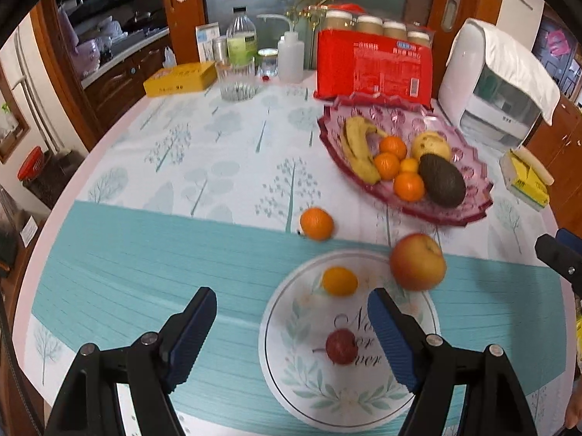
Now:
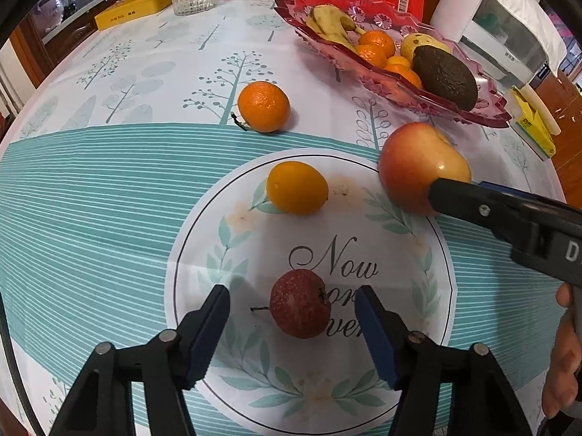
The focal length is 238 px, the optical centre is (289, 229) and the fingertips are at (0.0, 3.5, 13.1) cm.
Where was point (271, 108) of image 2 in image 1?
[322, 229]
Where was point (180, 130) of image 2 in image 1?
[257, 234]
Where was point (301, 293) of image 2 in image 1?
[343, 341]
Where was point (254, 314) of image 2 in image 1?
[314, 353]
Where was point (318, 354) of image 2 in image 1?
[350, 376]
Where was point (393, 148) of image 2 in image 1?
[397, 254]
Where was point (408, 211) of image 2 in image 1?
[408, 289]
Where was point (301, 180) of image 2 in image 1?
[341, 277]
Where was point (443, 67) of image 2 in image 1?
[439, 176]
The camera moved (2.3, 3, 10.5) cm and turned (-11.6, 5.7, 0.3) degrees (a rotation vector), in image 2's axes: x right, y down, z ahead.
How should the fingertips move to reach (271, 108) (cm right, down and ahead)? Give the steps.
In image 1: (322, 229)
Lens distortion: too large to triangulate
Depth by eye ≈ 14.4 cm
Right of the camera ≈ -1.2 cm
Down from the camera ≈ -8.1 cm
From the fingertips = (right, down, depth) − fingertips = (-1.2, -8.1, 14.4) − (0.0, 3.5, 13.1) = (-1.2, -11.6, 1.3) cm
If I closed now, would that point be between the fingertips? no
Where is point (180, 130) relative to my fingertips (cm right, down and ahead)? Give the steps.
In image 1: (257, 234)
Lens distortion: too large to triangulate
Depth by eye ≈ 16.7 cm
Right of the camera ≈ -8.8 cm
Down from the camera ≈ -8.1 cm
From the fingertips = (right, down, depth) − fingertips = (-8.8, -8.1, 16.7) − (0.0, 3.5, 13.1) = (-8.8, -11.6, 3.6) cm
If I closed now, would that point be between the fingertips? no
